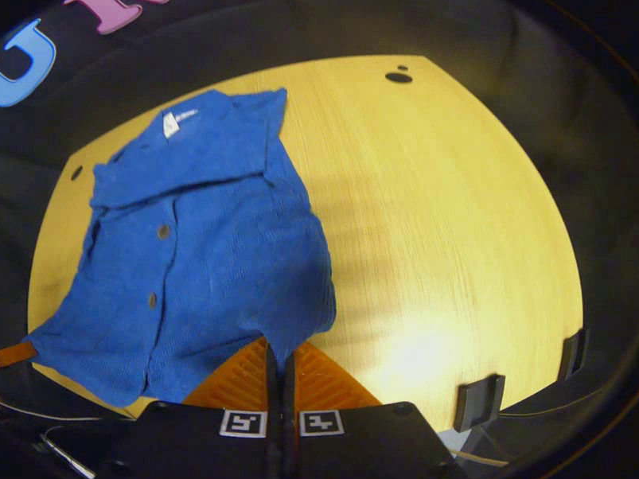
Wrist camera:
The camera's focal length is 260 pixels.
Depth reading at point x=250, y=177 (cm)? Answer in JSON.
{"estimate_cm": 31}

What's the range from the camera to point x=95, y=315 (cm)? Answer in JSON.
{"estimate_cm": 25}

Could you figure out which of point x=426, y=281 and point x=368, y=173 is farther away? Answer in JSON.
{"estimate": "point x=368, y=173"}

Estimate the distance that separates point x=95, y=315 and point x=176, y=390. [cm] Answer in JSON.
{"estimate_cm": 19}

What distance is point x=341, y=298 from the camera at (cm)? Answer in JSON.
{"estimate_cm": 25}

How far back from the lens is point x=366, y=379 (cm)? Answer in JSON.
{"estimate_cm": 21}

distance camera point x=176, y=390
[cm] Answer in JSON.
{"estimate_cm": 20}

